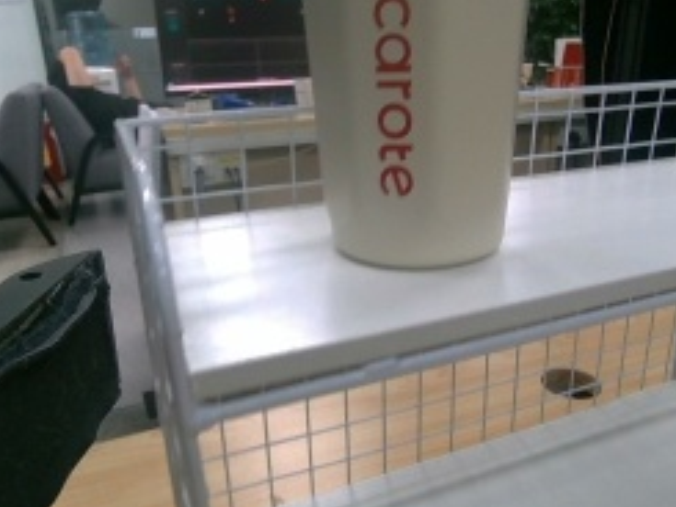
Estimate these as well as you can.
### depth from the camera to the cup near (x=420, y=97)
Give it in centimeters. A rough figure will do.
20 cm

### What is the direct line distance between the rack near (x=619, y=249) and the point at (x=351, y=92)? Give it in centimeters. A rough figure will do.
12 cm

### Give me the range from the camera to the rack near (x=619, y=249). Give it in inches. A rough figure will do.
9 in

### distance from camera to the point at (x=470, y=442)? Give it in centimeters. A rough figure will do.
43 cm

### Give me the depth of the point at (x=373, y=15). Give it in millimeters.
191 mm

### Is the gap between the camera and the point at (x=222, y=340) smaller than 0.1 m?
No

